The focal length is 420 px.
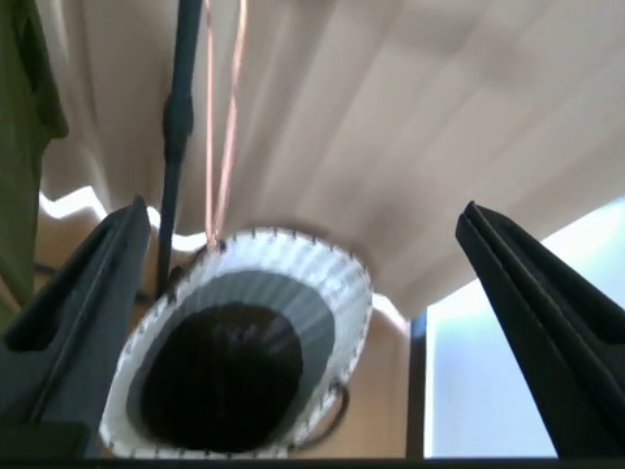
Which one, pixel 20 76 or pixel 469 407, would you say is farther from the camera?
pixel 469 407

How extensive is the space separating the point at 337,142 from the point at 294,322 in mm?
442

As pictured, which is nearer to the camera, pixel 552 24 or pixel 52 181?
pixel 552 24

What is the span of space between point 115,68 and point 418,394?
106.9 cm

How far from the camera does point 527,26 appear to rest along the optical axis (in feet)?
1.84

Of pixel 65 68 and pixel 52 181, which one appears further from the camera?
pixel 52 181

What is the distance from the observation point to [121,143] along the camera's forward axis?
0.83 meters

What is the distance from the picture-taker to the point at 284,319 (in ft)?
3.31

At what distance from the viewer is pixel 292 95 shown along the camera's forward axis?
681mm

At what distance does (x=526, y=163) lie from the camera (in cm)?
78.1

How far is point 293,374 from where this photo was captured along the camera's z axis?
1004 mm

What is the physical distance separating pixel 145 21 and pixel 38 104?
189 mm

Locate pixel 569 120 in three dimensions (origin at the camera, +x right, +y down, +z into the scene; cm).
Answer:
(39.7, -17.7, 69.3)

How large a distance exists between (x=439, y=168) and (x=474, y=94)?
181mm

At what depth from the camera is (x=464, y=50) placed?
1.947 feet

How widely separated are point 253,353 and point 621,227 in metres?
0.78

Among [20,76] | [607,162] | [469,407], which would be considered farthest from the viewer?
[469,407]

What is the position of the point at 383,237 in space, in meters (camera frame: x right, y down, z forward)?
(0.171, 0.008, 1.059)

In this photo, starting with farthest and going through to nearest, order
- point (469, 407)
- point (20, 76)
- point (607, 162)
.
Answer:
point (469, 407) → point (607, 162) → point (20, 76)

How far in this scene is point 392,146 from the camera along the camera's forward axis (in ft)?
2.55

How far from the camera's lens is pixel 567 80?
634mm

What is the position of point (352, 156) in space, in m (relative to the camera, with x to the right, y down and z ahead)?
(0.073, -0.145, 0.808)

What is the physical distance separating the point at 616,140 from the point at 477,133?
20.4cm
